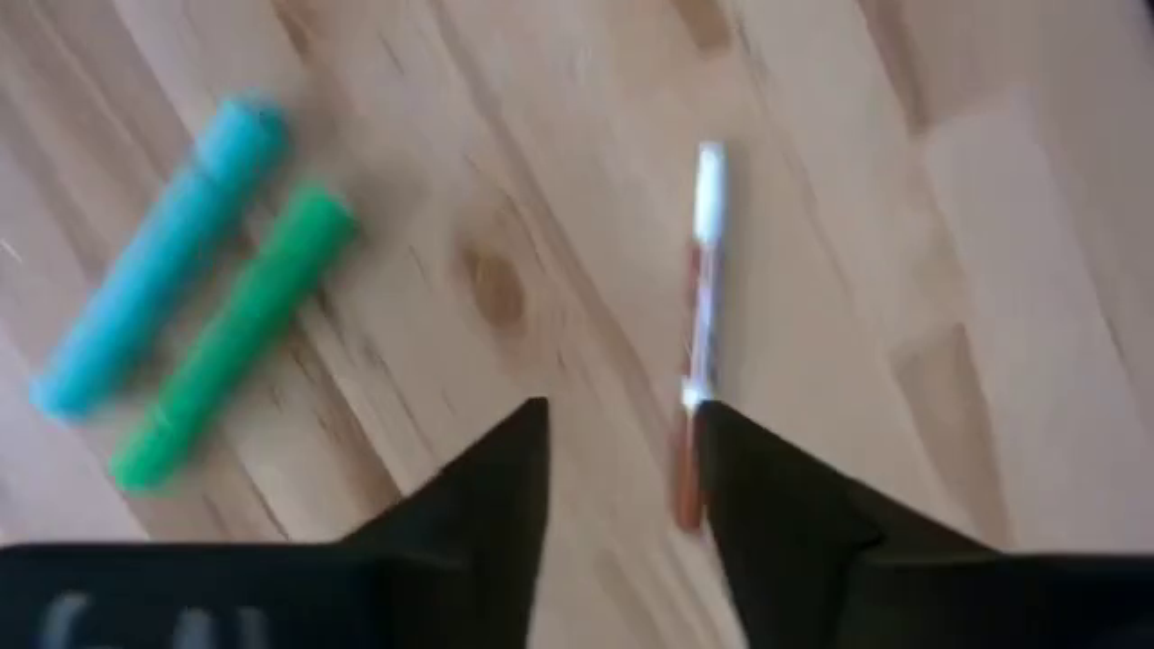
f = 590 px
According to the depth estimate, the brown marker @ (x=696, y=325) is 21.1 cm from the camera.
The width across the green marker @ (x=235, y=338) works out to 2.2 cm.
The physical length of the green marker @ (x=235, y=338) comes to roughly 12.7 cm.
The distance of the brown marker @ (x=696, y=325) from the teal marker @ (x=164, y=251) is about 18.4 cm.
